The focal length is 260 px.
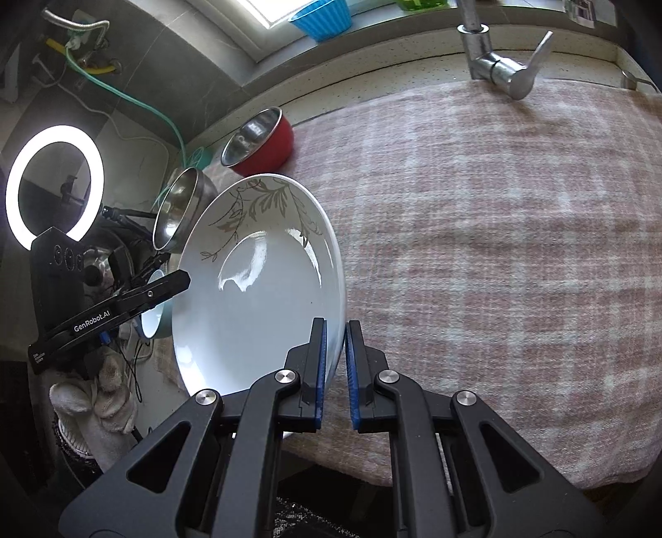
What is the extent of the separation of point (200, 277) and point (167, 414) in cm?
41.6

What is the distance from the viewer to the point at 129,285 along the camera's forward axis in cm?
42.5

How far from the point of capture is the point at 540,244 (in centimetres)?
15.0

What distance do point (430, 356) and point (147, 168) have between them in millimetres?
800

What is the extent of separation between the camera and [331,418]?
19.8 centimetres

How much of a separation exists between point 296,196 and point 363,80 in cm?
36.1

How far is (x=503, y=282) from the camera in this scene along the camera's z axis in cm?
16.1

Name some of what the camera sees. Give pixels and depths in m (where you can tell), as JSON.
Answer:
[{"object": "ring light", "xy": [54, 186]}, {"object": "pink checked cloth", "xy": [497, 248], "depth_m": 0.170}]

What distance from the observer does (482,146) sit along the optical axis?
0.639 feet

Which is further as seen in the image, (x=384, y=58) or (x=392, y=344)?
(x=384, y=58)

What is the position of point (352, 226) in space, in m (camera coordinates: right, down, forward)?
(0.019, -0.033, 0.242)

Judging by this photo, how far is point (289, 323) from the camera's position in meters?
0.154

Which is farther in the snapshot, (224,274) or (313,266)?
(224,274)

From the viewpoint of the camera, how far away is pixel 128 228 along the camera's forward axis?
457mm

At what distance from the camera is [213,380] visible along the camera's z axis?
0.168 m

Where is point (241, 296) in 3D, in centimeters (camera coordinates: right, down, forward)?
(-7.0, 2.7, 18.8)

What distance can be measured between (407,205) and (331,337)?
0.497 ft

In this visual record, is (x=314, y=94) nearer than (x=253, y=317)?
No
